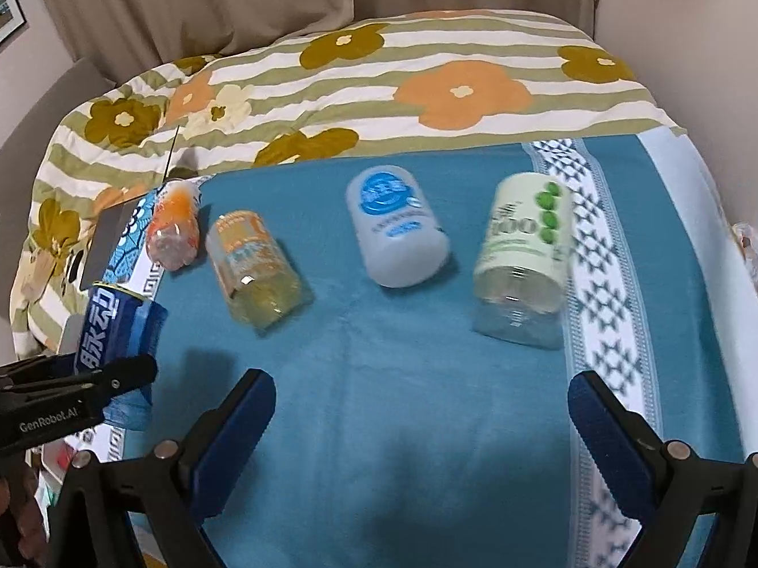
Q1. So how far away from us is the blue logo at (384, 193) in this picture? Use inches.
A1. I'd estimate 9.5in.

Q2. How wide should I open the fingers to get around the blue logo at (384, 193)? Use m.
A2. I'd put it at 0.037m.

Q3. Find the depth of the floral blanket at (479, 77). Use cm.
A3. It's about 71.7cm away.

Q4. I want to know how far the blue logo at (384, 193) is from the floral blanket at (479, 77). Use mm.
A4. 645mm or so.

